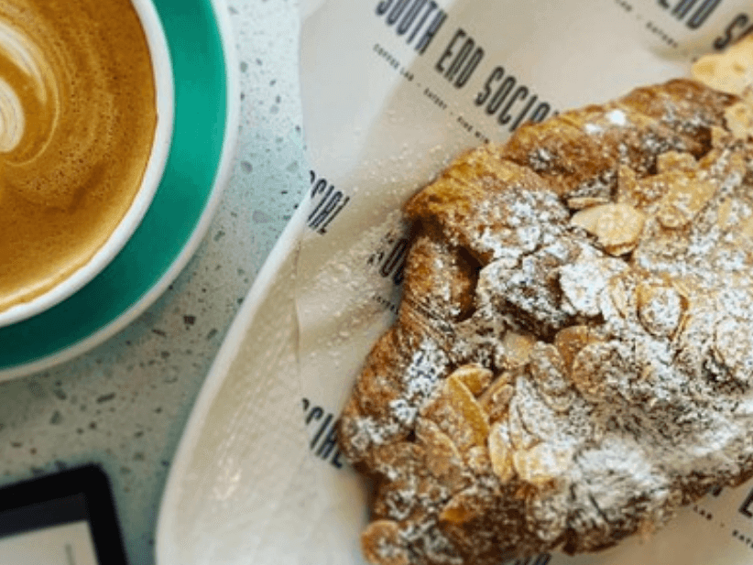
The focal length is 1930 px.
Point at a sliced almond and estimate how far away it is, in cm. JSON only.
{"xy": [458, 414], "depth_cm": 39.4}
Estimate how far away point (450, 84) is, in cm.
41.5
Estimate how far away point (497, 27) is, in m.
0.417
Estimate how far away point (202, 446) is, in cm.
40.7
